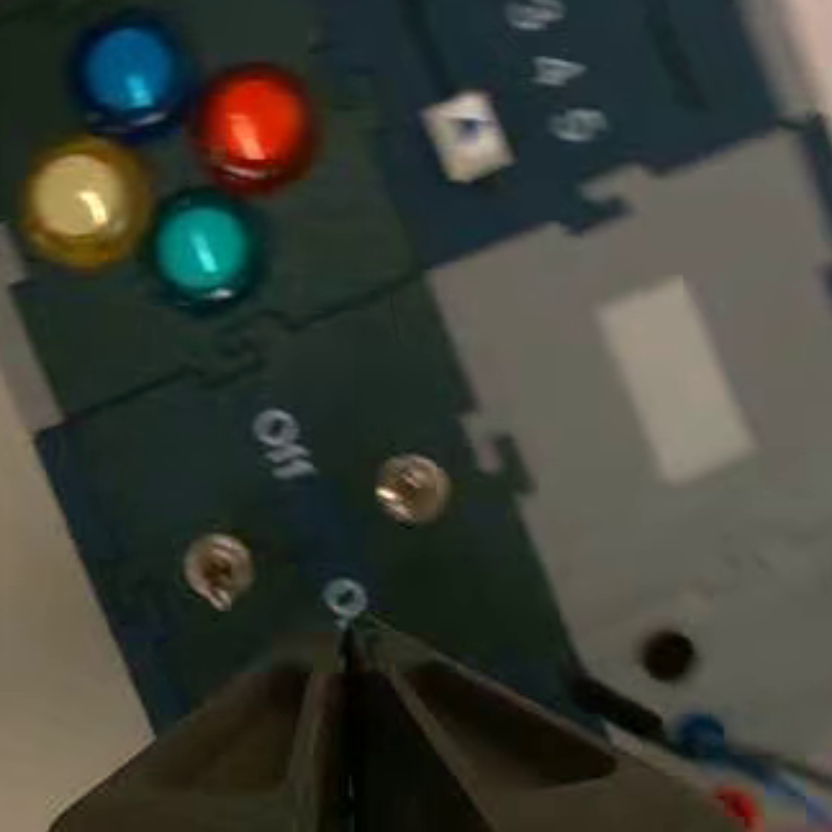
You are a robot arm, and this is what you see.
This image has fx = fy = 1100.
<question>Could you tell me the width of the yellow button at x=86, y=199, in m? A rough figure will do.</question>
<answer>Maybe 0.03 m.</answer>
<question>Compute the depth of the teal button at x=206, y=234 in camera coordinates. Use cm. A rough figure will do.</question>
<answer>That's 27 cm.</answer>
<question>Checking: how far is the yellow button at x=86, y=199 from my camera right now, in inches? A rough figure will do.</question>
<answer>The yellow button at x=86, y=199 sits about 11 in away.</answer>
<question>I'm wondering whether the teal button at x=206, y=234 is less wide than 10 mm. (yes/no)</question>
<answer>No.</answer>
